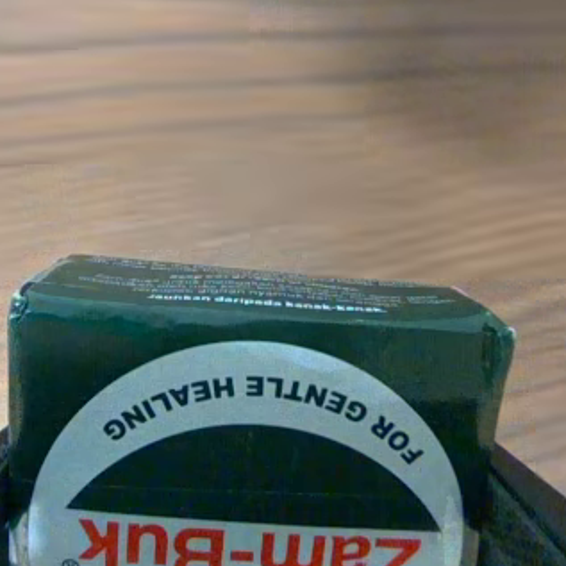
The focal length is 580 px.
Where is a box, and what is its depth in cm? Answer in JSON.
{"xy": [256, 409], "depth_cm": 6.9}
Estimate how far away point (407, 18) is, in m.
0.216
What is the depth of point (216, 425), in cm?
6.9
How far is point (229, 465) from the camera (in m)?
0.070
